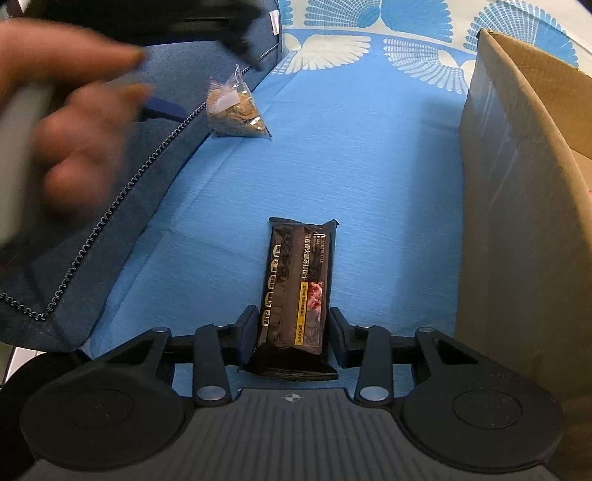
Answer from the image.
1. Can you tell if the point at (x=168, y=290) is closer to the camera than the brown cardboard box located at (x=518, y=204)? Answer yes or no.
no
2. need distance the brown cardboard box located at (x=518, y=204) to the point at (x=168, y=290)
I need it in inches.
9.3
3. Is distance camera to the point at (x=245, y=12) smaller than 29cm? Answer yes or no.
yes
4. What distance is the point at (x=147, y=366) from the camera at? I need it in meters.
0.063
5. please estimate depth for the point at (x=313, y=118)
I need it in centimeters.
29.7
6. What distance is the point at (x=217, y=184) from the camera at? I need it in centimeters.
25.6
